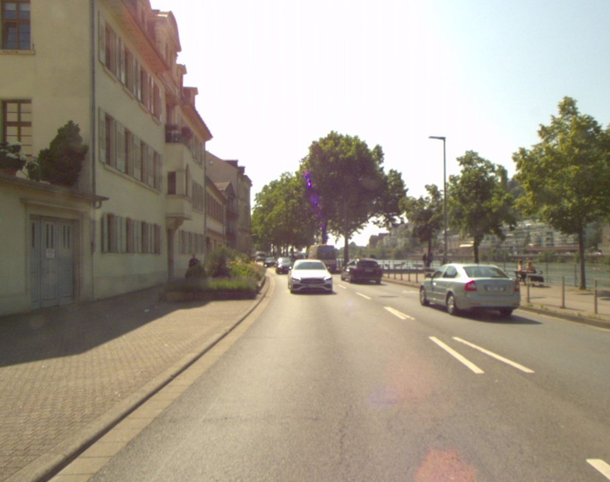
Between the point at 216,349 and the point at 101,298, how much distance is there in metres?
10.8

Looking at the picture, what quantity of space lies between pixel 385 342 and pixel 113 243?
44.4 feet

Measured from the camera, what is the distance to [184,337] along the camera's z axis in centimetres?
1012

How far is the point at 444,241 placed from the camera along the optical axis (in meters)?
23.0

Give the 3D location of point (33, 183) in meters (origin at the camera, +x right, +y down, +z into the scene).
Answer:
(-8.10, -1.73, 15.51)

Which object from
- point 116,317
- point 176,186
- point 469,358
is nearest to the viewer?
point 469,358

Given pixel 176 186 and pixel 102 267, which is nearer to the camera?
pixel 102 267

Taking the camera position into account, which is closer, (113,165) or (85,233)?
(85,233)

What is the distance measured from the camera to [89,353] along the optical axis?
343 inches

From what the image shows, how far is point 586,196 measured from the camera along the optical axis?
1751 cm

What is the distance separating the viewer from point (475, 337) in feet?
36.2

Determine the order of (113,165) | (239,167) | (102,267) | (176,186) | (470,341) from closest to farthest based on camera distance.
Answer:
(470,341)
(102,267)
(113,165)
(176,186)
(239,167)

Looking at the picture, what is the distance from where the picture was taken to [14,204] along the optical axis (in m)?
13.9

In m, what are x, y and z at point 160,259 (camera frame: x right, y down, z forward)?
(-7.47, 1.00, 26.35)

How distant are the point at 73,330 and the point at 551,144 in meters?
18.5

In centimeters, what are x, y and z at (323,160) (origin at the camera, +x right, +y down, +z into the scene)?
(221, -825, 5117)

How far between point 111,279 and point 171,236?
10.7 m

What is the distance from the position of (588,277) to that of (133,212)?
20.0m

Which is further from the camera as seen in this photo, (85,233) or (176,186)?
(176,186)

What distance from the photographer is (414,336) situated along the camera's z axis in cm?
1083

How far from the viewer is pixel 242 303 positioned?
17.3 metres

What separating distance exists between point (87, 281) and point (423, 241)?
3197 centimetres

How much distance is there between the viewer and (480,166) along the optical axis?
31.9 meters
